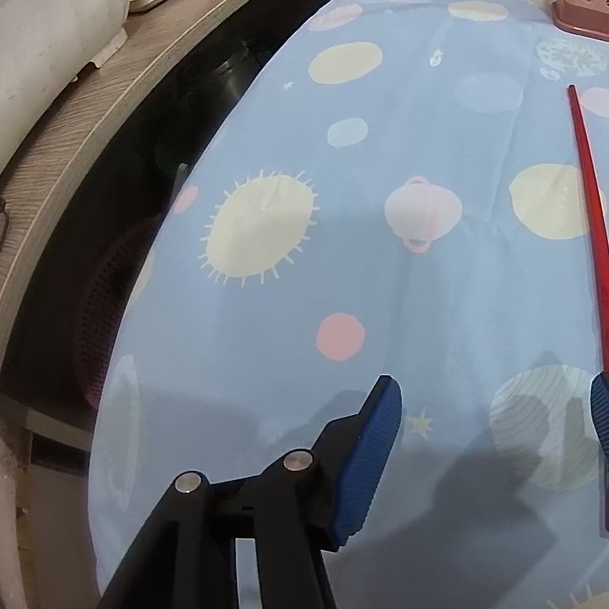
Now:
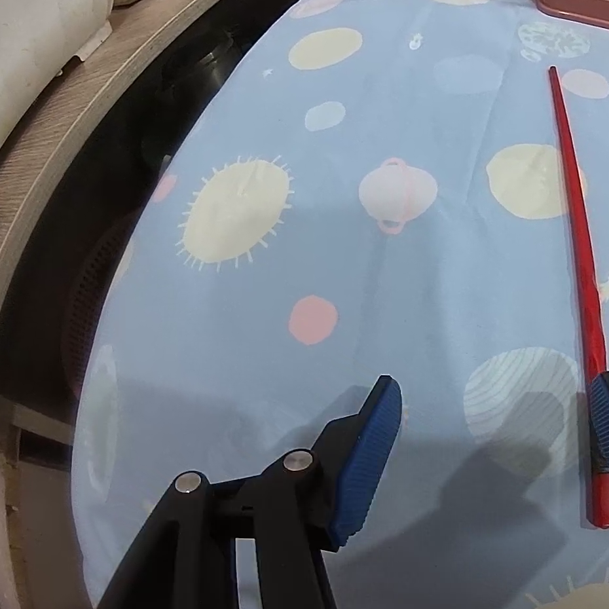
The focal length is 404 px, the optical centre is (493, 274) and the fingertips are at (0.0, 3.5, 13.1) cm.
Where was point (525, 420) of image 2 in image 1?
[547, 435]
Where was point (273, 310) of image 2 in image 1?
[297, 325]
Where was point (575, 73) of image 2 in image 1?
[594, 92]
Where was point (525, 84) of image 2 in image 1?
[545, 103]
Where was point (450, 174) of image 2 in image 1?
[473, 194]
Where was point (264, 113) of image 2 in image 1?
[286, 127]
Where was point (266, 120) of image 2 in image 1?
[288, 135]
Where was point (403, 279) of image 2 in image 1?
[429, 297]
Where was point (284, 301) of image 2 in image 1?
[310, 318]
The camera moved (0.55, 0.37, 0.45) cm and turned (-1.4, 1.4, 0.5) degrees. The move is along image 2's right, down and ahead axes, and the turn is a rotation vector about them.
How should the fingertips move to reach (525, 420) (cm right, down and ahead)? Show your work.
Same point in image 1: (547, 435)
Lens distortion: too large to triangulate
Depth by eye ≈ 13.1 cm
Right of the camera ≈ 1.1 cm
Down from the camera ≈ 5.0 cm
From the fingertips = (right, down, depth) − fingertips = (1.1, 5.0, 13.1) − (0.0, 3.5, 13.1) = (1.1, 1.5, 0.0) cm
Would closing now pinch that exact spot? maybe
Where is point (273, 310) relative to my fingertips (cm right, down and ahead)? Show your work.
Same point in image 1: (297, 325)
Lens distortion: too large to triangulate
Depth by eye ≈ 14.1 cm
Right of the camera ≈ -8.6 cm
Down from the camera ≈ 1.4 cm
From the fingertips = (right, down, depth) − fingertips = (-8.6, 1.4, 14.1) − (0.0, 3.5, 13.1) = (-8.6, -2.1, 1.0) cm
Would closing now pinch that exact spot? no
